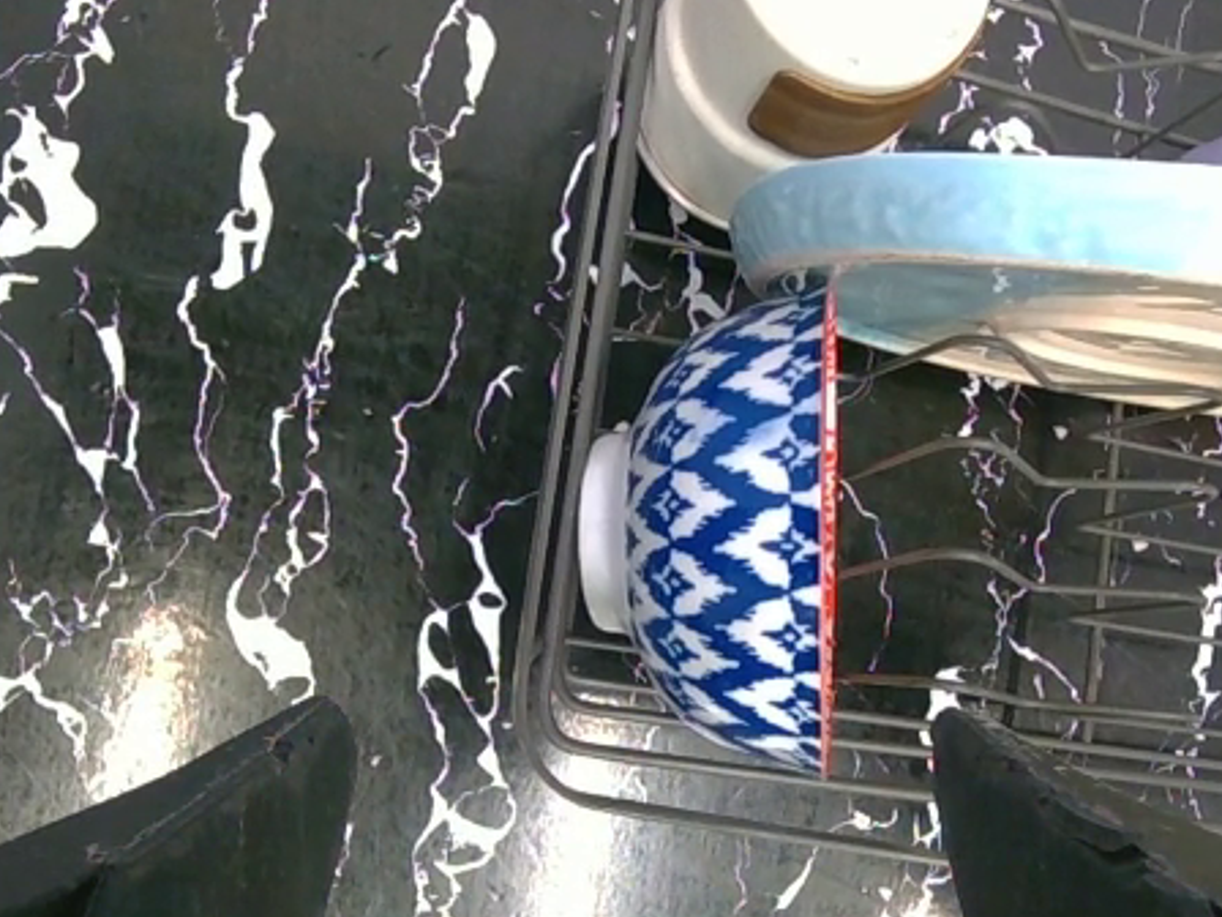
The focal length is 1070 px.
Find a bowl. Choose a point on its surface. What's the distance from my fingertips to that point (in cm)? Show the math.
Where the fingertips would meet: pixel (647, 729), depth ≈ 14.9 cm
Bowl: pixel (707, 500), depth ≈ 21.0 cm
Forward = object depth − fingertip depth = 21.0 − 14.9 = 6.1 cm
Right of the fingertips ≈ 1.1 cm
Down from the fingertips ≈ -3.7 cm
Total distance = √(forward² + right² + down²) = √(6.1² + 1.1² + (-3.7)²) = 7.2 cm
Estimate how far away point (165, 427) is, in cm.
29.8
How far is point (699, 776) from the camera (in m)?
0.334
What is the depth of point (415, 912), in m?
0.312
